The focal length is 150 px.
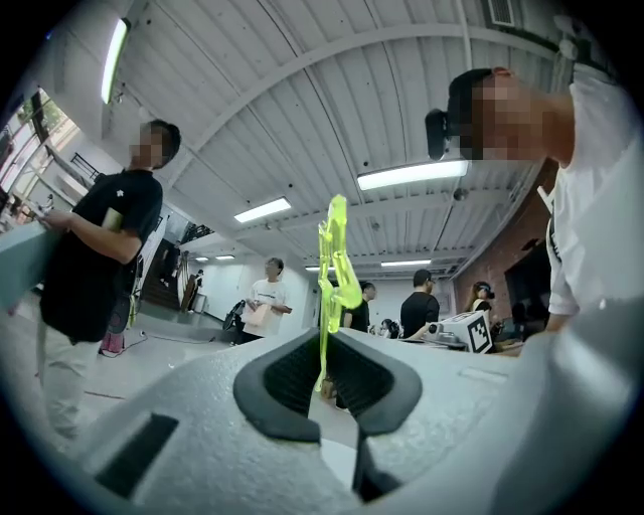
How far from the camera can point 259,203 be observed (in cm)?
274.8

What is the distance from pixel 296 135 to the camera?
4.968 feet

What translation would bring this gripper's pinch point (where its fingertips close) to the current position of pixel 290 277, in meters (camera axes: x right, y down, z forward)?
(-0.972, 0.634, 4.417)

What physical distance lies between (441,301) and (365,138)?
5339mm

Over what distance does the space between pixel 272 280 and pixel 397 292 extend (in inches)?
174.21

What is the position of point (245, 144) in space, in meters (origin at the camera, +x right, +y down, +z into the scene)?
(-1.021, -1.466, 1.627)

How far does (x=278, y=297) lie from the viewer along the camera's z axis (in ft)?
5.738

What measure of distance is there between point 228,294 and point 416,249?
19.436 ft

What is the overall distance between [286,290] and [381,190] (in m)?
1.999

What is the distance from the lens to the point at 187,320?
14.618 ft

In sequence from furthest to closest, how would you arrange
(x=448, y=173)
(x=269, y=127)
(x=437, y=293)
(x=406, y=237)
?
(x=437, y=293)
(x=406, y=237)
(x=269, y=127)
(x=448, y=173)

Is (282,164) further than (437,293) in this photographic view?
No

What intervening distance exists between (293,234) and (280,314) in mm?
2309

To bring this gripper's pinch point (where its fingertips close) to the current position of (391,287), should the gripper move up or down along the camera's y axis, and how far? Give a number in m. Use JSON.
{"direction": "down", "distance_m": 1.068}

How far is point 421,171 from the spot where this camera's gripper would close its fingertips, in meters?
1.802

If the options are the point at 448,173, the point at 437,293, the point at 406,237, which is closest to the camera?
the point at 448,173

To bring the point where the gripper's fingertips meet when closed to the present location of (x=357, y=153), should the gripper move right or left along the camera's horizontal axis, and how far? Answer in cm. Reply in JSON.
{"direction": "right", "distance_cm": 43.3}

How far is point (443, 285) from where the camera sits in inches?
172.12

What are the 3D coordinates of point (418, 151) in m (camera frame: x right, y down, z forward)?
(1.158, -1.248, 1.442)

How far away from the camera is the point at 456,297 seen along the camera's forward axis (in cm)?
405.1

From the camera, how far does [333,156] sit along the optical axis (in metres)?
1.736

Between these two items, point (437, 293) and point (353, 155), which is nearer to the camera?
point (353, 155)

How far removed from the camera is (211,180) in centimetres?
221.9

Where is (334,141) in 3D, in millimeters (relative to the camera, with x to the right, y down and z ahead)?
(148, -1339, 1545)

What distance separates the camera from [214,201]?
2.763 meters

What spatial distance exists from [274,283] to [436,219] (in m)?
3.037

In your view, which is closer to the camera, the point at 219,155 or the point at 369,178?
the point at 369,178
